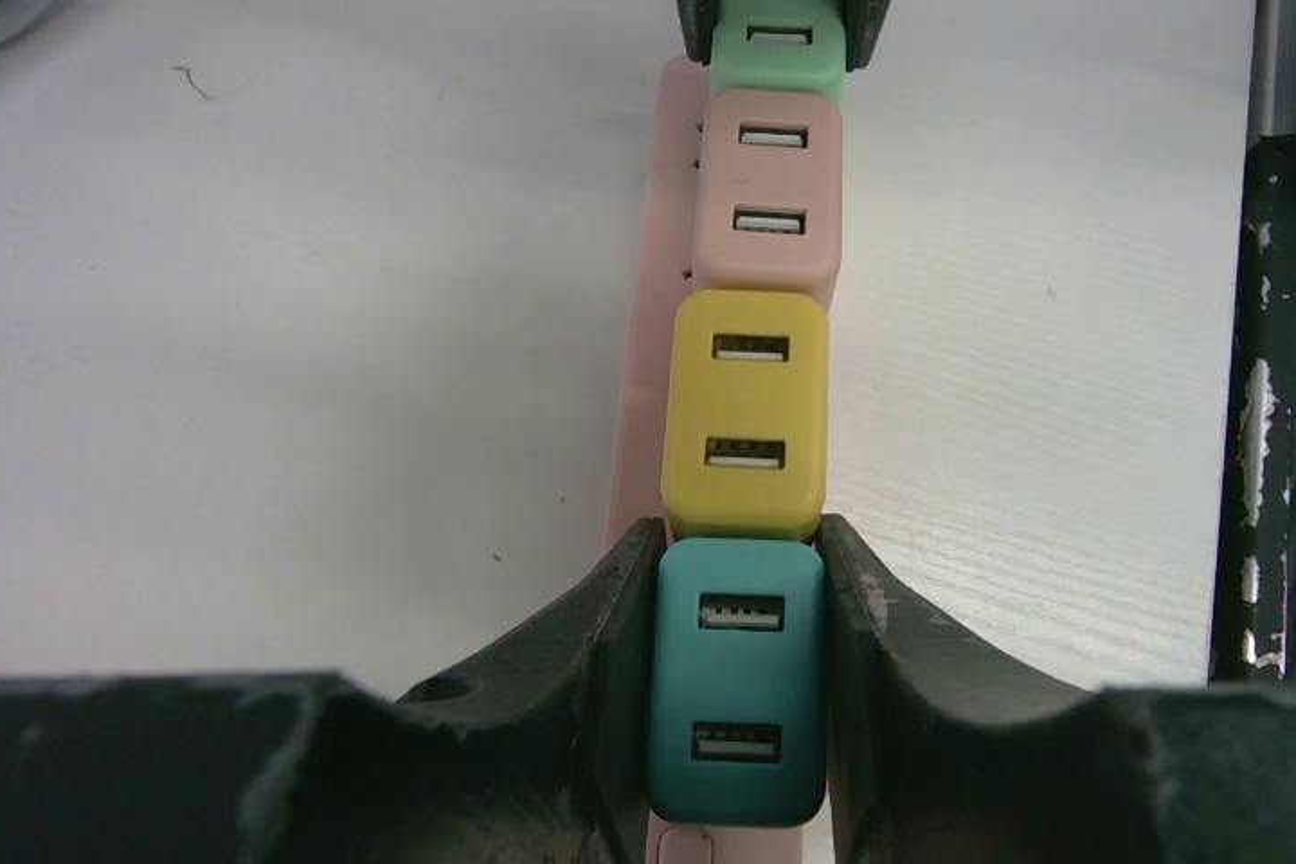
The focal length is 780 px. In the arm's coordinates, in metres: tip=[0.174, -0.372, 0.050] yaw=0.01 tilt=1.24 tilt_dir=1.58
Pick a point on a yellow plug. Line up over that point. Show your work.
Yellow plug: at (742, 476)
Going straight down, the gripper lands at: (742, 531)
Error right in the picture ≈ 0.000 m
Error up in the picture ≈ 0.001 m
Picture right, in the arm's axes = (cos(yaw), sin(yaw)) = (cos(0.01), sin(0.01)) = (1.000, 0.010)
Picture up, in the arm's axes = (-sin(yaw), cos(yaw)) = (-0.010, 1.000)
Move = error right · picture right + error up · picture up = 0.000 · (1.000, 0.010) + 0.001 · (-0.010, 1.000) = (0.000, 0.001) m
New position = tip + move = (0.174, -0.372) + (0.000, 0.001) = (0.174, -0.371) m
Length of the move = √(0.000² + 0.001²) = 0.001 m
Lined up to begin with (within 0.02 m)? 0.001 < 0.02, so yes
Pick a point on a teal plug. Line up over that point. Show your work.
Teal plug: at (737, 684)
Going straight down, the gripper lands at: (742, 531)
Error right in the picture ≈ 0.000 m
Error up in the picture ≈ -0.030 m
Picture right, in the arm's axes = (cos(yaw), sin(yaw)) = (cos(0.01), sin(0.01)) = (1.000, 0.010)
Picture up, in the arm's axes = (-sin(yaw), cos(yaw)) = (-0.010, 1.000)
Move = error right · picture right + error up · picture up = 0.000 · (1.000, 0.010) + (-0.030) · (-0.010, 1.000) = (0.000, -0.030) m
New position = tip + move = (0.174, -0.372) + (0.000, -0.030) = (0.174, -0.402) m
Length of the move = √(0.000² + (-0.030)²) = 0.030 m
Lined up to begin with (within 0.02 m)? 0.030 ≥ 0.02, so no
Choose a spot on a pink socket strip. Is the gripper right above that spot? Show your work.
Pink socket strip: at (769, 180)
Going straight down, the gripper lands at: (742, 531)
Error right in the picture ≈ 0.006 m
Error up in the picture ≈ 0.055 m
Picture right, in the arm's axes = (cos(yaw), sin(yaw)) = (cos(0.01), sin(0.01)) = (1.000, 0.010)
Picture up, in the arm's axes = (-sin(yaw), cos(yaw)) = (-0.010, 1.000)
Move = error right · picture right + error up · picture up = 0.006 · (1.000, 0.010) + 0.055 · (-0.010, 1.000) = (0.005, 0.055) m
New position = tip + move = (0.174, -0.372) + (0.005, 0.055) = (0.179, -0.317) m
Length of the move = √(0.005² + 0.055²) = 0.055 m
Lined up (within 0.02 m)? 0.055 ≥ 0.02, so no
